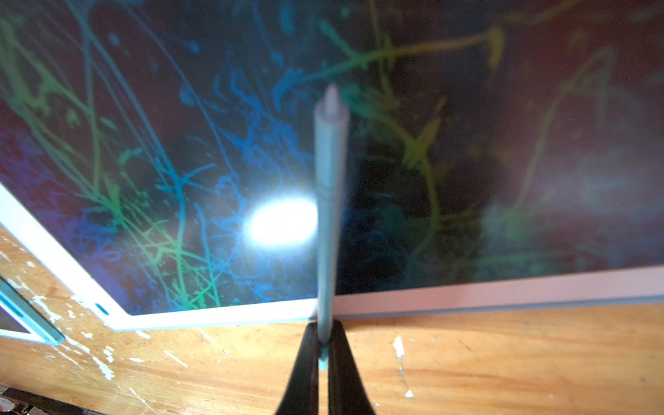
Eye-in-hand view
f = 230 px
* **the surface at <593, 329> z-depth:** 7.0 centimeters
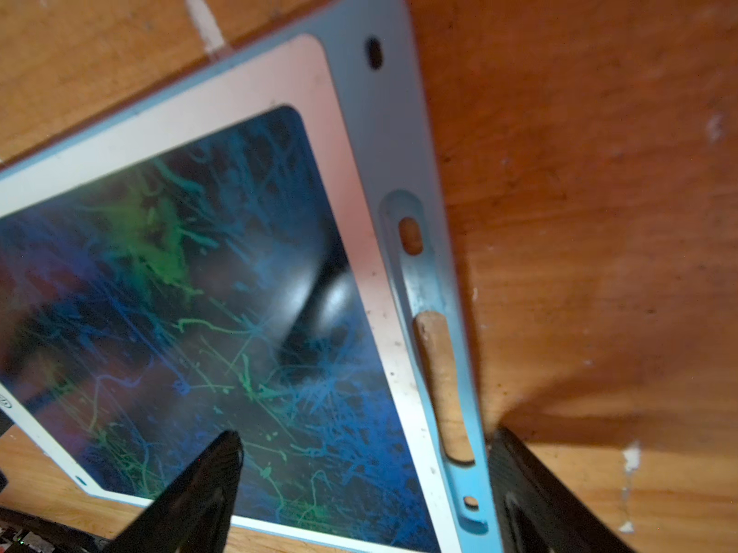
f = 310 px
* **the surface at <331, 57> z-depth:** 6.0 centimeters
